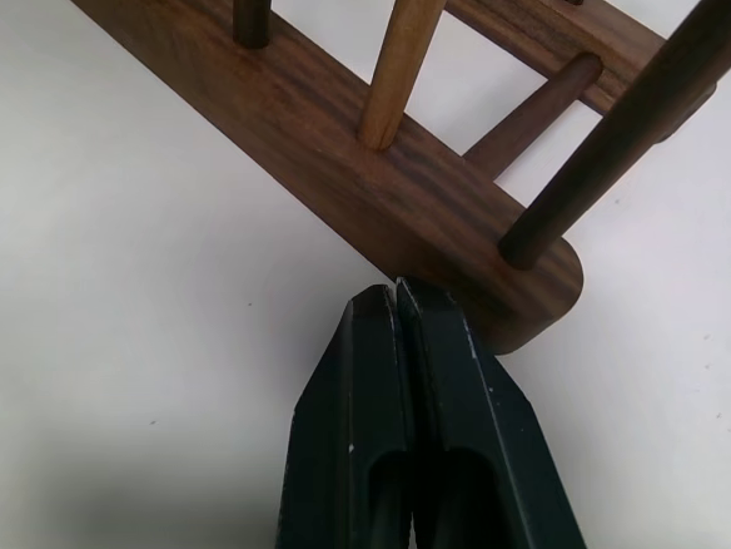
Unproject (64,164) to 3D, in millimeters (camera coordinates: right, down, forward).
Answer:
(-71, -26, 113)

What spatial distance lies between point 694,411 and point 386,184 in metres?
0.085

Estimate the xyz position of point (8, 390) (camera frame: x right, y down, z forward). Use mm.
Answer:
(-65, 21, 87)

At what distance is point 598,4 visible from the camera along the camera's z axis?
6.45 inches

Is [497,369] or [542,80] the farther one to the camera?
[542,80]

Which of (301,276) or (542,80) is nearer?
(301,276)

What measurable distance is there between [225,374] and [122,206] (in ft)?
0.155

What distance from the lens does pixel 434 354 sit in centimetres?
6.7

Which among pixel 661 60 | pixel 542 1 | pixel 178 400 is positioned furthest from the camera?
pixel 542 1

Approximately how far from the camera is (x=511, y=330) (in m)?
0.096

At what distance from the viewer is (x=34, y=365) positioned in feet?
0.296

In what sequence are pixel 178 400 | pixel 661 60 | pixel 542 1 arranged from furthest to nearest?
1. pixel 542 1
2. pixel 178 400
3. pixel 661 60

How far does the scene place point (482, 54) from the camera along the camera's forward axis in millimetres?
171

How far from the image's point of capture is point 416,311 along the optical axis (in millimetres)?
76

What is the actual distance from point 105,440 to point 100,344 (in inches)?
0.74

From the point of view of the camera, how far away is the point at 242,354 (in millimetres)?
100

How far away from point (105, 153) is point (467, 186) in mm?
86

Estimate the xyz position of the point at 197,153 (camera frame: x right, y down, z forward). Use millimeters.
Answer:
(-42, -30, 123)

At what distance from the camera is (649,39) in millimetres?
162

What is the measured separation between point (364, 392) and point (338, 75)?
0.077m

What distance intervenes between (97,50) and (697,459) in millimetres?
179

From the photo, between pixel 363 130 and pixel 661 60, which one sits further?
pixel 363 130

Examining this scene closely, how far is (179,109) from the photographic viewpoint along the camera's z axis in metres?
0.128
